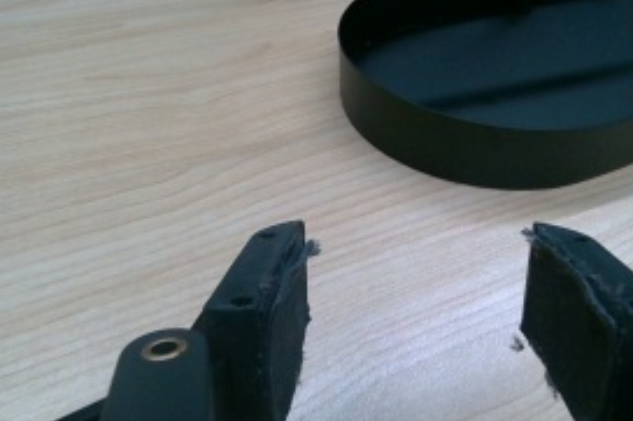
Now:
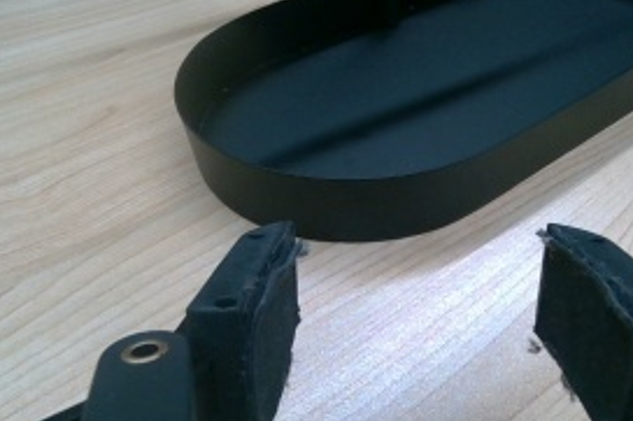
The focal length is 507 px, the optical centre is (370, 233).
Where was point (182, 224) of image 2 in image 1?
[326, 146]
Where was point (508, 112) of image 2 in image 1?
[627, 103]
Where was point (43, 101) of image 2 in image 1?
[208, 30]
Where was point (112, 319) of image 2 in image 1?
[266, 209]
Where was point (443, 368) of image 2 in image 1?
hidden
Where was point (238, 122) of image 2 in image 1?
[378, 72]
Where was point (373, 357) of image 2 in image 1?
[485, 277]
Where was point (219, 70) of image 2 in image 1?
[368, 25]
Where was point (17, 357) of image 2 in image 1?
[190, 222]
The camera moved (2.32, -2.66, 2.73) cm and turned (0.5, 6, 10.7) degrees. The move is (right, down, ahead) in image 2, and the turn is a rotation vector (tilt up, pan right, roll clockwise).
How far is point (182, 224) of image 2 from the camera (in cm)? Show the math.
In image 1: (326, 146)
Lens distortion: small
Without the rotation = (326, 146) rotated by (-0.5, -6, -10.7) degrees = (257, 164)
Shift in x = 257 - 182 = 75 px
Pixels from centre = 257 - 370 = -113 px
Depth = (focal length * move right - pixels from centre * move ahead) / shift = (507 * 2.32 - (-113) * 2.73) / 75 = (1176.24 - (-308.49)) / 75 = 1484.73 / 75 = 19.8 cm
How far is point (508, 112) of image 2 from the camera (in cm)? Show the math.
In image 1: (627, 103)
Lens distortion: small
Without the rotation = (627, 103) rotated by (-0.5, -6, -10.7) degrees = (537, 75)
Shift in y = 75 - 112 = -37 px
Pixels from centre = 75 - 233 = -158 px
Depth = (focal length * move down - pixels from centre * move ahead) / shift = (507 * (-2.66) - (-158) * 2.73) / (-37) = (-1348.62 - (-431.34)) / (-37) = -917.28 / (-37) = 24.8 cm
